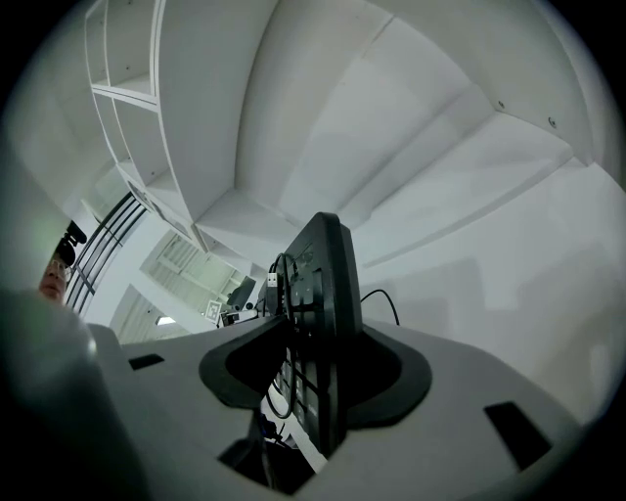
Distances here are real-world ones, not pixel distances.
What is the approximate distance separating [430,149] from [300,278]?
1.029ft

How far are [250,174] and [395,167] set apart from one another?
44.5 centimetres

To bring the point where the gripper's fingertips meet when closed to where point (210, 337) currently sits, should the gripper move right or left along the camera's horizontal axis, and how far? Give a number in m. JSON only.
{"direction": "left", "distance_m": 0.048}

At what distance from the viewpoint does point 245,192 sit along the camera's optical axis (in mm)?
554

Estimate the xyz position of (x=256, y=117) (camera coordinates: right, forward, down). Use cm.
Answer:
(-14.2, 28.8, -32.8)

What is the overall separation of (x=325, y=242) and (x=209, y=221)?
57.9cm

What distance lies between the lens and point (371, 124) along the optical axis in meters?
0.224

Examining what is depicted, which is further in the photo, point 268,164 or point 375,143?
point 268,164

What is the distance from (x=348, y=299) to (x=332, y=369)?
0.137ft

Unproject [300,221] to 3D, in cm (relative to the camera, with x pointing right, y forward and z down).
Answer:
(-4.9, 56.8, -10.2)

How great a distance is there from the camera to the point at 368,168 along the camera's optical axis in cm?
29.5

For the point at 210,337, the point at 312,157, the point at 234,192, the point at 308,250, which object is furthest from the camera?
the point at 234,192

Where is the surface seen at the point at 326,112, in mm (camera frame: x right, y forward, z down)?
(26, 237, -275)

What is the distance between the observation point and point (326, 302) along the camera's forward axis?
0.081 meters

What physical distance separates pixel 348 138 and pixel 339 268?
12.14 inches

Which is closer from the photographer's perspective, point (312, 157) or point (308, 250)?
point (308, 250)

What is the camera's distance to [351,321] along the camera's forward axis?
2.95 inches

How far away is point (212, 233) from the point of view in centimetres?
48.5

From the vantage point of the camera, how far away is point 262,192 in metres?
0.515

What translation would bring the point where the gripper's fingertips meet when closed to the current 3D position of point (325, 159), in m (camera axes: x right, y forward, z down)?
(0.036, 0.222, -0.267)

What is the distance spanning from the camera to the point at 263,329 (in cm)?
8.0

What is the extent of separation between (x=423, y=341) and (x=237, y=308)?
1.581ft

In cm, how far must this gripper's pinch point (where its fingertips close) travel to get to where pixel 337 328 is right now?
4.1

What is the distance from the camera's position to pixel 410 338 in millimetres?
66

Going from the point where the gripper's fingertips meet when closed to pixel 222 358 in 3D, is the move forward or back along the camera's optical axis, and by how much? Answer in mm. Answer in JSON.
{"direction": "back", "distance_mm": 57}

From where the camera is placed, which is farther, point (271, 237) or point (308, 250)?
point (271, 237)

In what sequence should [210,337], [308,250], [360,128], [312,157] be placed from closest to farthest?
[210,337] < [308,250] < [360,128] < [312,157]
